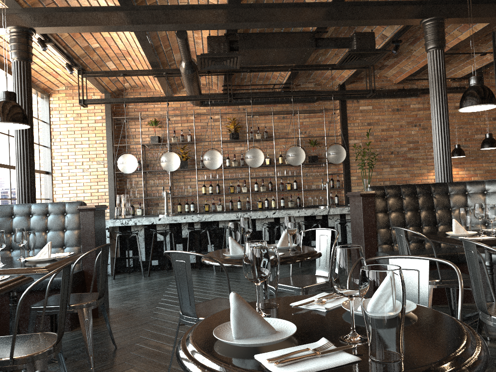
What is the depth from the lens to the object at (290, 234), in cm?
304.8
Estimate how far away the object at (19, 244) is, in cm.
335.1
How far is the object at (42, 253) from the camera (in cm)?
326.2
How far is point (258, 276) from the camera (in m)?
1.346
